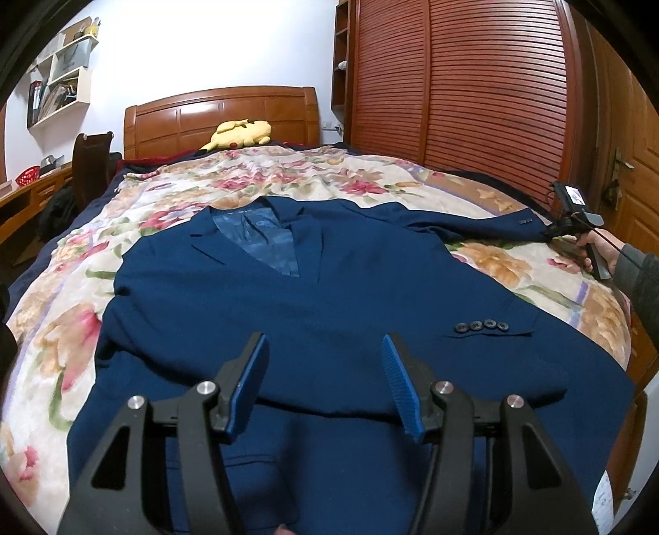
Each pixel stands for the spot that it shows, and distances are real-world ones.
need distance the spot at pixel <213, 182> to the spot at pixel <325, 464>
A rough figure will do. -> approx. 37 inches
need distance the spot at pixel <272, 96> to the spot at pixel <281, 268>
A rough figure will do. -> approx. 71 inches
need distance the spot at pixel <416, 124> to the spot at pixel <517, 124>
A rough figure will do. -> approx. 21 inches
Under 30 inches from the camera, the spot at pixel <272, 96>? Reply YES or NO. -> NO
